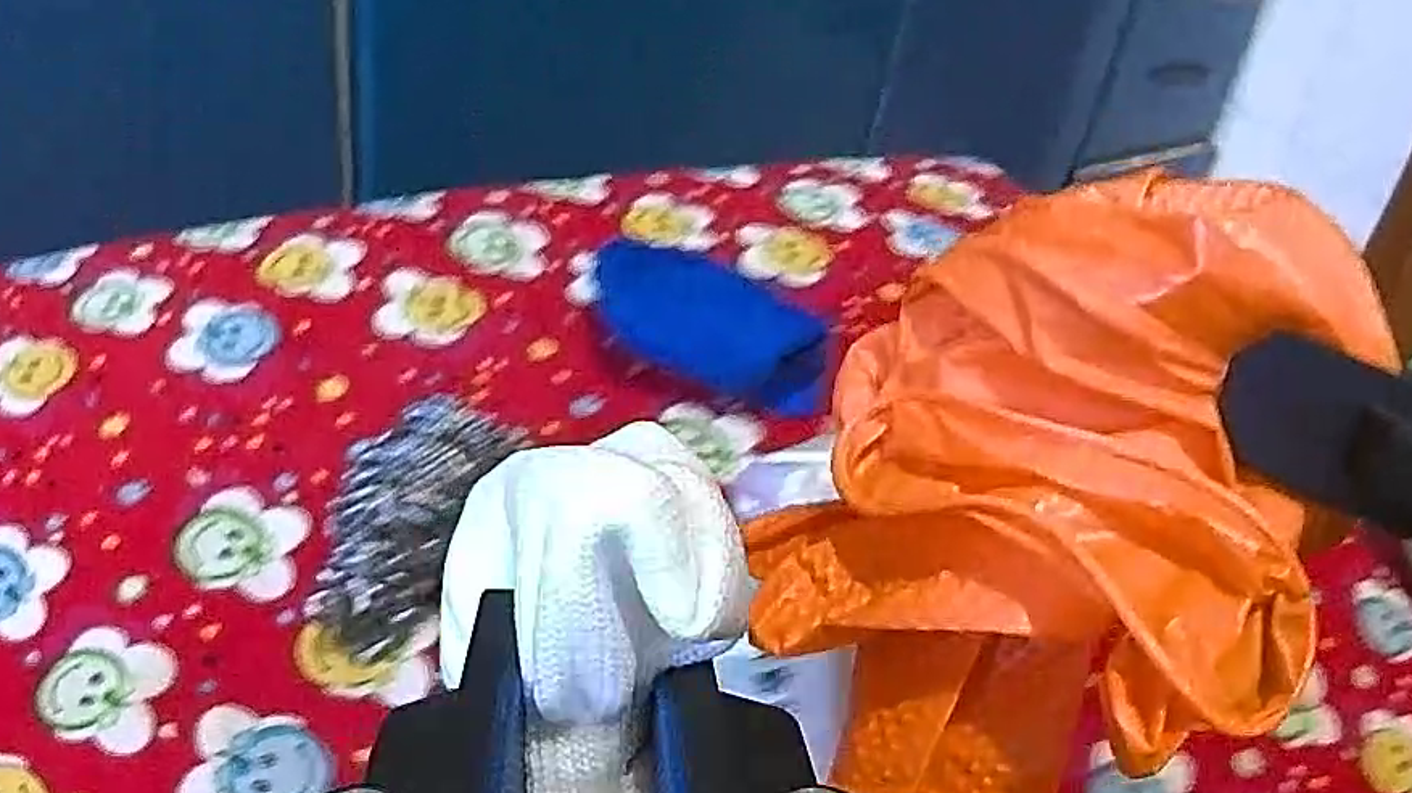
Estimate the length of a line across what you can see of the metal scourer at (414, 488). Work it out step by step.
True size ≈ 7.2 cm
Endpoints: (335, 643), (460, 401)
Size in pixels = √((460 - 335)² + (643 - 401)²) = 272 px
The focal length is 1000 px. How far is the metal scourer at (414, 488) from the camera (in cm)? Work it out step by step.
Distance from the camera = focal length × true size / size in pixels = 1000 × 7.2 / 272 = 26.5 cm
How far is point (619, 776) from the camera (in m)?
0.10
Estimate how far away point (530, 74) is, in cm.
63.9
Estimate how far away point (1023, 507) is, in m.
0.12
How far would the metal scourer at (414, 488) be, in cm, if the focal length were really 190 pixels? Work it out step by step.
Distance from the camera = focal length × true size / size in pixels = 190 × 7.2 / 272 = 5.0 cm
